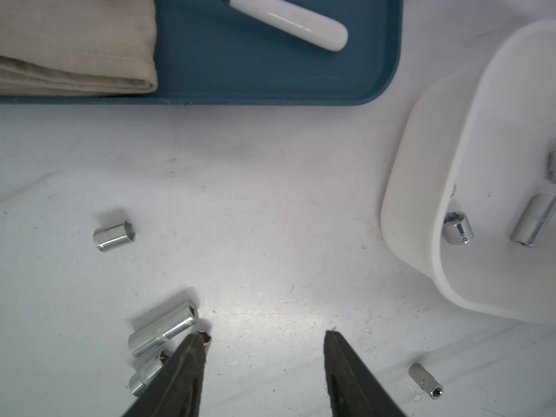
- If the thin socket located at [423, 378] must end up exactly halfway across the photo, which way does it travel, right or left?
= left
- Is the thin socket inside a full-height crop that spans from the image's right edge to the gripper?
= yes
